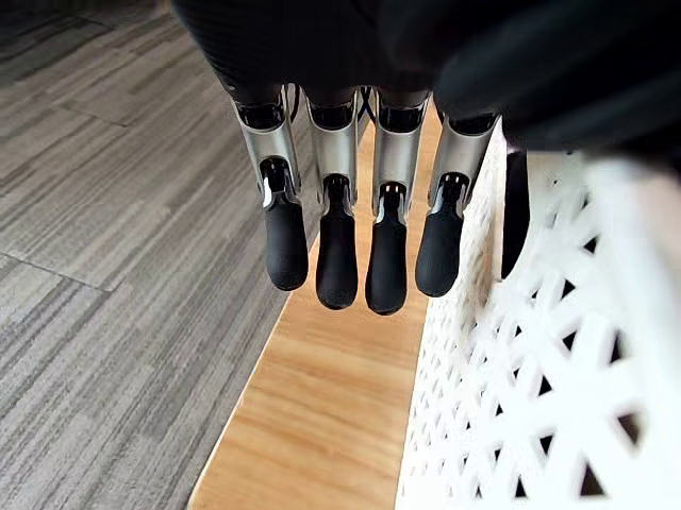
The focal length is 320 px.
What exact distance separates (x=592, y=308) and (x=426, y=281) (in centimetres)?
4.7

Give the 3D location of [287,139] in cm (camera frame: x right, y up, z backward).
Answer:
(-2.0, 4.2, -10.6)

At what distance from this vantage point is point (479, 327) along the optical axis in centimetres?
11.0

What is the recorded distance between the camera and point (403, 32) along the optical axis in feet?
0.133

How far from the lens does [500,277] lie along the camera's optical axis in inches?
3.83

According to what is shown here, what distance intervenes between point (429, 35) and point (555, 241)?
47 millimetres

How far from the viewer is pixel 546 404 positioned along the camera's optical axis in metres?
0.057

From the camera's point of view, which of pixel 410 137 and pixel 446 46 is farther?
pixel 410 137

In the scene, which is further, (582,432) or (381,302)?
(381,302)

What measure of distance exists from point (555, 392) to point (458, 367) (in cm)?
7.7

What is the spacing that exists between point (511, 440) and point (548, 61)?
0.068 metres

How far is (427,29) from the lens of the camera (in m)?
0.039

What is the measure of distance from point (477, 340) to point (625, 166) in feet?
0.244

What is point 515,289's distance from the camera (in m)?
0.081

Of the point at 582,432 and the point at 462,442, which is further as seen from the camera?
the point at 462,442

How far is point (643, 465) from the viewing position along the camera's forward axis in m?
0.037

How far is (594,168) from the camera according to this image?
0.054 m

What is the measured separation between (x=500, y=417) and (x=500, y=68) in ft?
0.234

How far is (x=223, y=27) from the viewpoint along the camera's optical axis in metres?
0.048

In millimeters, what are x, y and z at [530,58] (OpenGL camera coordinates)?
(22, 24, -37)

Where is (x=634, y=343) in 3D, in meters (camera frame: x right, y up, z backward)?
(0.038, -0.010, -0.042)
